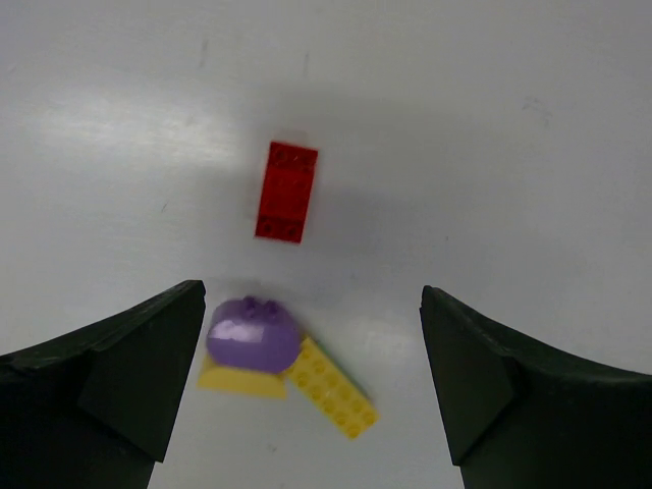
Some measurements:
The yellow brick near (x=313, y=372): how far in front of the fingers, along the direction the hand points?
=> 0.035 m
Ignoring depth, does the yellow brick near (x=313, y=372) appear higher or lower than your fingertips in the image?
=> lower
